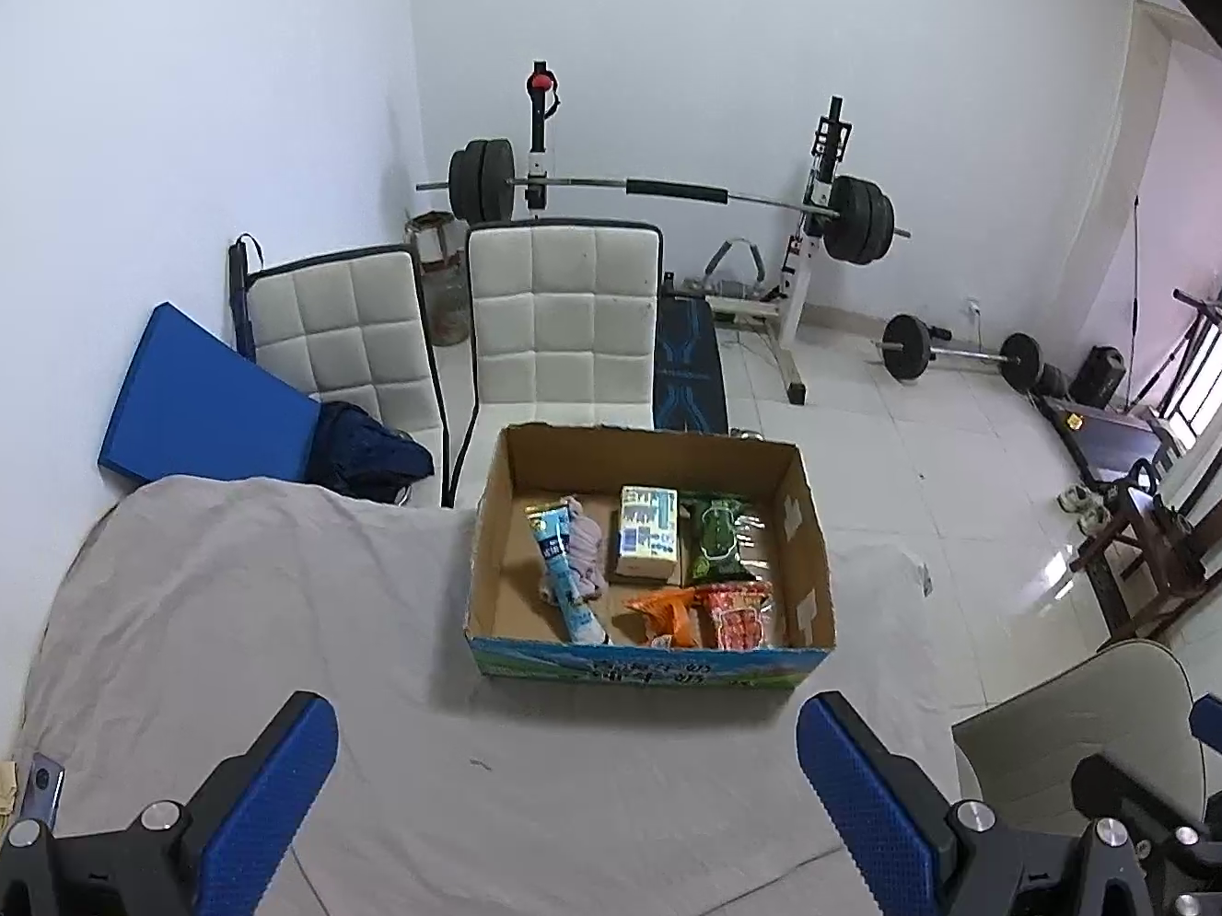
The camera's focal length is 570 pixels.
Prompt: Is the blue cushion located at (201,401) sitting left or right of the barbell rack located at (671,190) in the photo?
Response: left

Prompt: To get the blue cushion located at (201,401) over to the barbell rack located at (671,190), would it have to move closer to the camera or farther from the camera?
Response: farther

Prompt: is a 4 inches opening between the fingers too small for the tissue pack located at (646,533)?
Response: no

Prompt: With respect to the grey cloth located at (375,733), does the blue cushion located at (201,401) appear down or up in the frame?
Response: up

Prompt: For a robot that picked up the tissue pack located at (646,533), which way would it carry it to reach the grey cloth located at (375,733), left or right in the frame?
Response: left

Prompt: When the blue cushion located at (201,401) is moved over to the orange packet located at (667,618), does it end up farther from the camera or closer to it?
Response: closer

